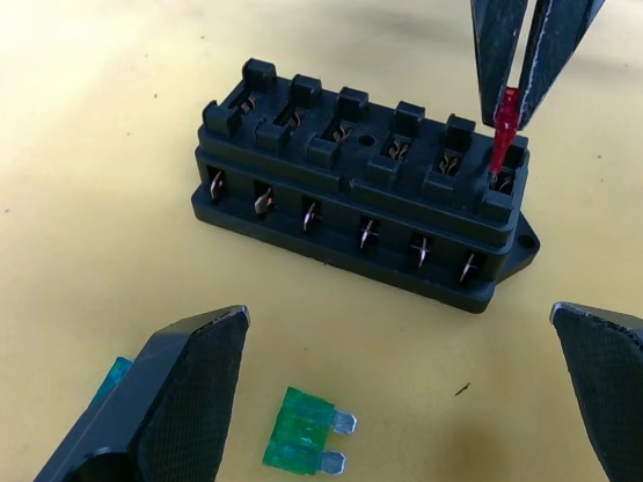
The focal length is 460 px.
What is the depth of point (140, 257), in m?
0.140
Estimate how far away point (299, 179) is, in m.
0.133
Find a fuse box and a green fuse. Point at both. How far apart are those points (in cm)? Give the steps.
Fuse box: at (357, 207), depth: about 12.9 cm
Green fuse: at (305, 430), depth: about 10.8 cm
Gap in the image plane: about 5.7 cm
Depth gap = 12.9 - 10.8 = 2.1 cm
Total distance = sqrt(gap in the image plane^2 + depth gap^2) = sqrt(5.7^2 + 2.1^2) = 6.1 cm
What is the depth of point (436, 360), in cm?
12.4
